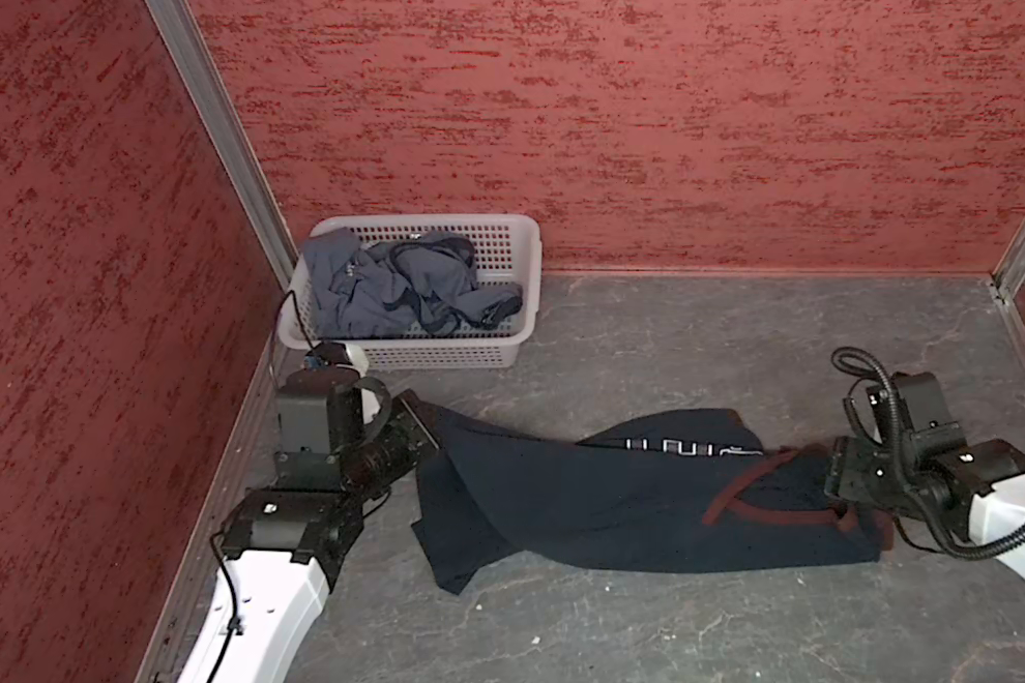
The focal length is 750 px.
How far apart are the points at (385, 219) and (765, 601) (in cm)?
79.3
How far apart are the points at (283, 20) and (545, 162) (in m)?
0.380
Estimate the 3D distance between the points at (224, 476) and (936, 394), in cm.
92.5
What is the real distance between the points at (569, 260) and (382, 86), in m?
0.401
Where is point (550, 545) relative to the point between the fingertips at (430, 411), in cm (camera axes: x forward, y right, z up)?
11.1, 11.9, -17.4
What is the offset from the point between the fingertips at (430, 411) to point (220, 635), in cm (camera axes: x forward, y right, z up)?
-33.2, -5.0, -11.4
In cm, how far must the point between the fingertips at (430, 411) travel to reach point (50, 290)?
38.6
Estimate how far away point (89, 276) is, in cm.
80.0
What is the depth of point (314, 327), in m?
1.080
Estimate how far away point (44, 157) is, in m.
0.735
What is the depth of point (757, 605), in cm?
89.6
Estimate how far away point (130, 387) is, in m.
0.866
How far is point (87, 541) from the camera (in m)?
0.799
